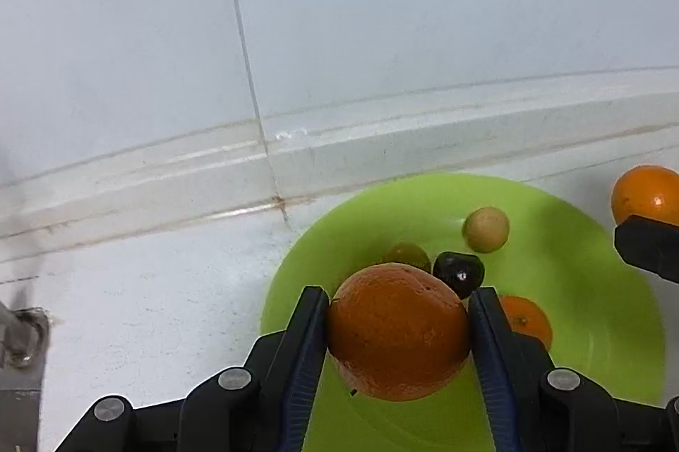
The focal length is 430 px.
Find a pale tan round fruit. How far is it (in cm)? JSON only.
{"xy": [485, 230], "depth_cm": 25.1}
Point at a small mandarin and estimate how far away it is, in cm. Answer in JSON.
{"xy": [523, 319], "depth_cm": 19.1}
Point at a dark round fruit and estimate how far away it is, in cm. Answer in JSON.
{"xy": [460, 271], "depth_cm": 22.6}
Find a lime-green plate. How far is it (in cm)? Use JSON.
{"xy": [601, 331], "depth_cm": 21.2}
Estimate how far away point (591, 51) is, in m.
0.312
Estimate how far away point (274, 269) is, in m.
0.258
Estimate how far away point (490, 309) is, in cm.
10.1
